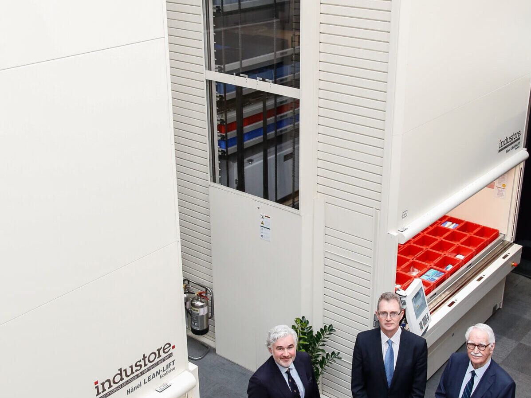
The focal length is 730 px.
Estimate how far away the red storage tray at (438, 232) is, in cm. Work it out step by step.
Opposite edges: (421, 233), (451, 230)
True span ≈ 27.7 cm
Span in pixels = √((451 - 421)² + (233 - 230)²) = 30 px
Distance from the camera = focal length × true span / span in pixels = 730 × 27.7 / 30 = 674.0 cm
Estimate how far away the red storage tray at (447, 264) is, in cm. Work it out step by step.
Opposite edges: (436, 269), (463, 255)
True span ≈ 25.9 cm
Span in pixels = √((463 - 436)² + (269 - 255)²) = 30 px
Distance from the camera = focal length × true span / span in pixels = 730 × 25.9 / 30 = 630.2 cm
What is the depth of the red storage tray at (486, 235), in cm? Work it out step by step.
Opposite edges: (478, 226), (495, 239)
True span ≈ 19.8 cm
Span in pixels = √((495 - 478)² + (239 - 226)²) = 21 px
Distance from the camera = focal length × true span / span in pixels = 730 × 19.8 / 21 = 688.3 cm
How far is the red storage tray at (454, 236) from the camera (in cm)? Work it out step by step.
Opposite edges: (446, 234), (464, 240)
True span ≈ 18.0 cm
Span in pixels = √((464 - 446)² + (240 - 234)²) = 19 px
Distance from the camera = focal length × true span / span in pixels = 730 × 18.0 / 19 = 691.6 cm
